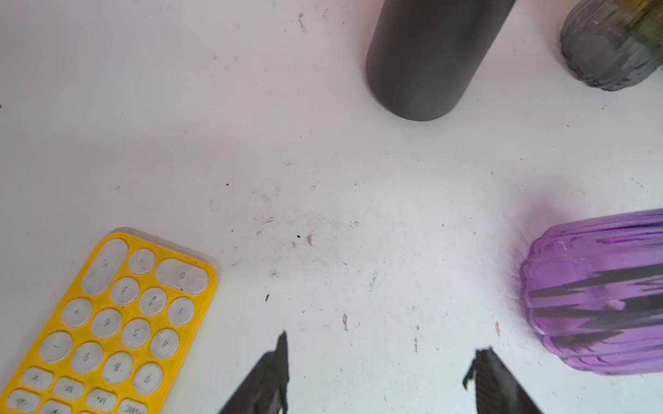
Q1. How far is the yellow calculator at pixel [91, 344] to the surface at [336, 286] in centimeters? A rough figure will do.
A1. 16cm.

Q2. Of the two, the yellow calculator at pixel [91, 344] and the surface at [277, 33], which one is farther back?
A2. The surface at [277, 33].

Q3. How far is the surface at [144, 331] from where the picture was taken in centimeters? A rough figure will do.
A3. 26cm.

Q4. What's the distance from my viewpoint to the surface at [94, 100] in centimeters? A rough figure will do.
A4. 31cm.

Q5. the depth at the surface at [555, 96] in centimeters? A rough figure will do.
A5. 35cm.

Q6. Next: the surface at [336, 286] or the surface at [494, 105], which is closer to the camera?
A6. The surface at [336, 286].

